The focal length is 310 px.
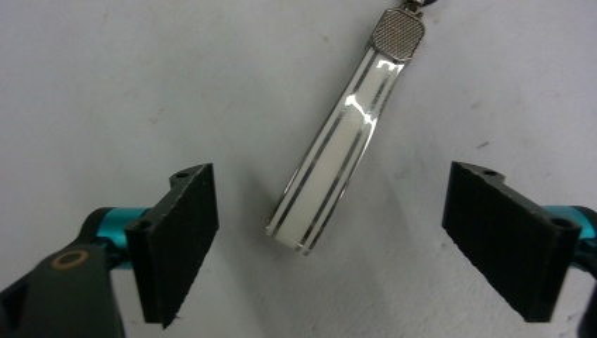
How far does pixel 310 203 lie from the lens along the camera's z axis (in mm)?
108

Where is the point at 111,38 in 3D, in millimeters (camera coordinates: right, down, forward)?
(-71, -50, 116)

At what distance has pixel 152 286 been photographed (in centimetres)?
6.2

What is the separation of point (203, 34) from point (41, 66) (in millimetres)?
64

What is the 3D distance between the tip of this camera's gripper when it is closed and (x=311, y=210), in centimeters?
1.0

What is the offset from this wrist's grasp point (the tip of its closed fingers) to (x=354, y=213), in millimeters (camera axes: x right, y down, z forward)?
(12, 10, 1)

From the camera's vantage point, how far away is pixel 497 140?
0.113 m

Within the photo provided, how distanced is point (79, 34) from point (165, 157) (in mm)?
58

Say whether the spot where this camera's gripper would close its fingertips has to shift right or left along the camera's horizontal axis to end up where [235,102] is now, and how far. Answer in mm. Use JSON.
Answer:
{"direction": "left", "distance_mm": 32}

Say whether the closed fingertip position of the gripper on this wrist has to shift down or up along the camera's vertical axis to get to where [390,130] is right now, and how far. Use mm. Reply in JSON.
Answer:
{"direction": "up", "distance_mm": 21}

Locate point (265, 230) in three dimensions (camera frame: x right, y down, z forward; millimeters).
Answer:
(-12, 23, 113)

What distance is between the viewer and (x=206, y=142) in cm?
11.5

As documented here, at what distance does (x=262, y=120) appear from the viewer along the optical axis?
11.4 centimetres

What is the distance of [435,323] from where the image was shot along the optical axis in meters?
0.112

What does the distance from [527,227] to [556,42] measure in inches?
3.56

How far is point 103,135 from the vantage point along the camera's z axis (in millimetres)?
116

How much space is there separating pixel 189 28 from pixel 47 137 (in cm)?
6.8

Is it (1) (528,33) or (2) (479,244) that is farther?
(1) (528,33)

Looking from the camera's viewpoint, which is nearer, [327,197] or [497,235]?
[497,235]

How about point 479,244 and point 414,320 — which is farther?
point 414,320

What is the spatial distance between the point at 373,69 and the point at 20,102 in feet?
0.439

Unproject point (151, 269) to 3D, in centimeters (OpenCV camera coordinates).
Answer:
(-2.9, 2.0, 6.1)

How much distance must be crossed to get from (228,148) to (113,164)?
4.5 centimetres

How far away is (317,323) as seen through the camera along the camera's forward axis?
11.3 centimetres

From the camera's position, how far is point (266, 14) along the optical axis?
0.115m
